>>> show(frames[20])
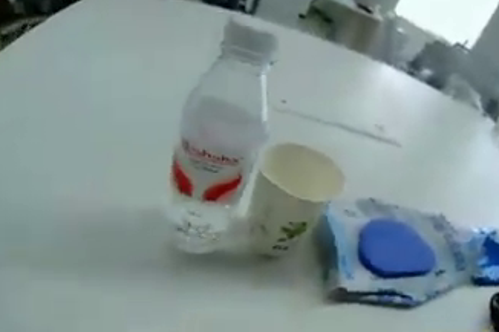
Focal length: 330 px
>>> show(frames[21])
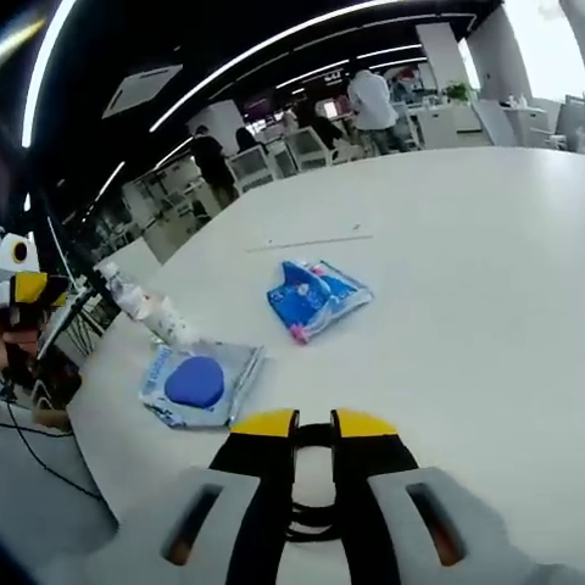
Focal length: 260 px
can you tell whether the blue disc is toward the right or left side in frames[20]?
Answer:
Right.
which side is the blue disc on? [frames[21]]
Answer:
Left.
